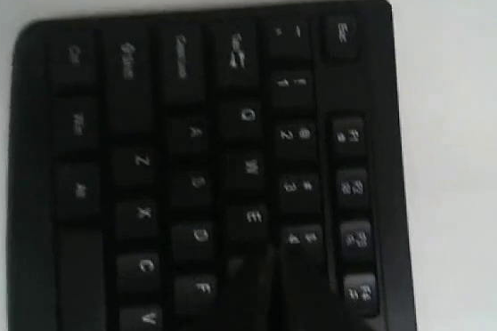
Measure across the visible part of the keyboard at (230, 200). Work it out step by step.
Real size ≈ 13.9 cm
Opposite edges: (9, 217), (403, 187)
Size in pixels = √((403 − 9)² + (217 − 187)²) = 395 px
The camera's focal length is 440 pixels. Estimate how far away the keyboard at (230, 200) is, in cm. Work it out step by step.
Distance from the camera = focal length × real size ÷ size in pixels = 440 × 13.9 ÷ 395 = 15.5 cm
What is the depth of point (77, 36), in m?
0.155
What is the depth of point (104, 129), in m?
0.153
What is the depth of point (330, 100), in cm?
15.7
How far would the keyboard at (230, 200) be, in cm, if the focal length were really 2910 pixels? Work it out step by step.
Distance from the camera = focal length × real size ÷ size in pixels = 2910 × 13.9 ÷ 395 = 102.4 cm
